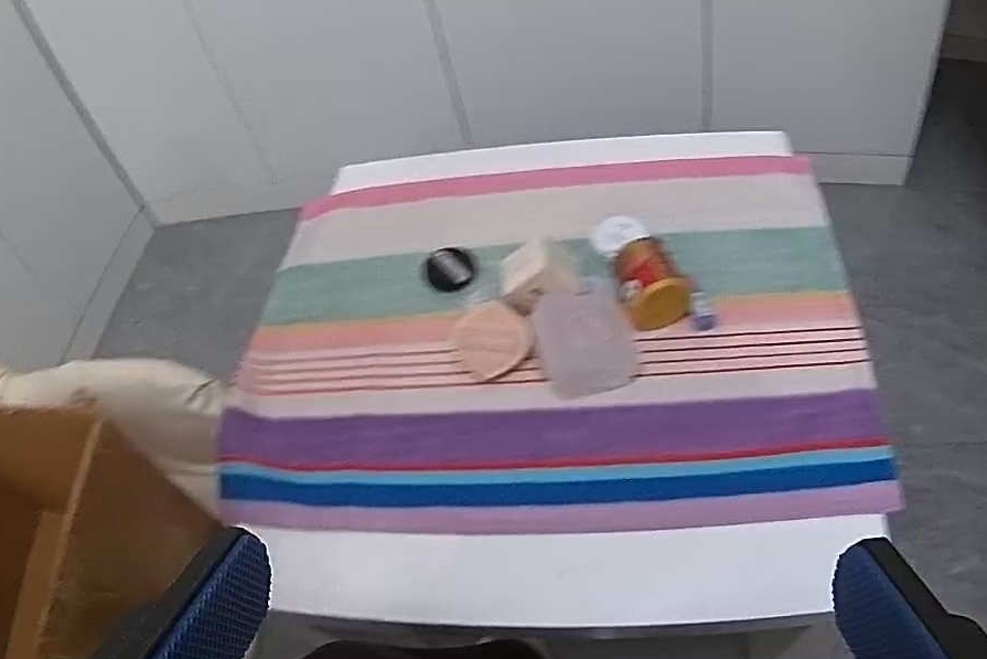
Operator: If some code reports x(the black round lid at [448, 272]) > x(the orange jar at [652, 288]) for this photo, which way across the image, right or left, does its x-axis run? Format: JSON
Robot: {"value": "left"}
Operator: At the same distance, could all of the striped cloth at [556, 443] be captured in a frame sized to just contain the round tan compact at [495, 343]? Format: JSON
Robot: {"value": "no"}
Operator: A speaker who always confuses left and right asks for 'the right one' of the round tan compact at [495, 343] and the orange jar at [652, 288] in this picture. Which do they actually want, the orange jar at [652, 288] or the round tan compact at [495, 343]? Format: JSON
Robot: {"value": "the round tan compact"}
